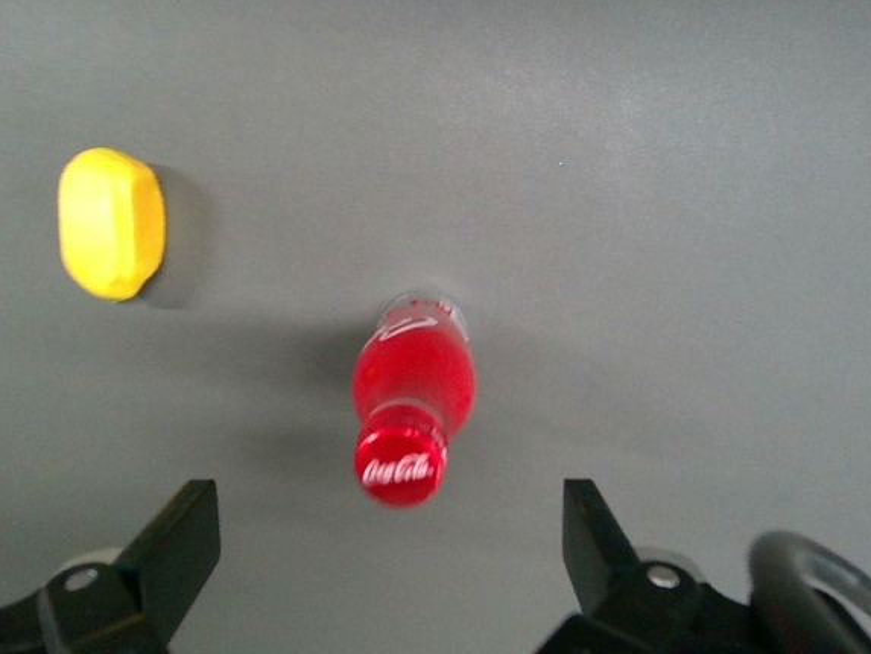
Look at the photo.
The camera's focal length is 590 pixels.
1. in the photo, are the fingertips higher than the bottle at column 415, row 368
no
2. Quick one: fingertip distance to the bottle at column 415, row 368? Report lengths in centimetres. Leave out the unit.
5.7
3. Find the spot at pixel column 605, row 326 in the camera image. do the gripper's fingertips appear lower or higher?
lower
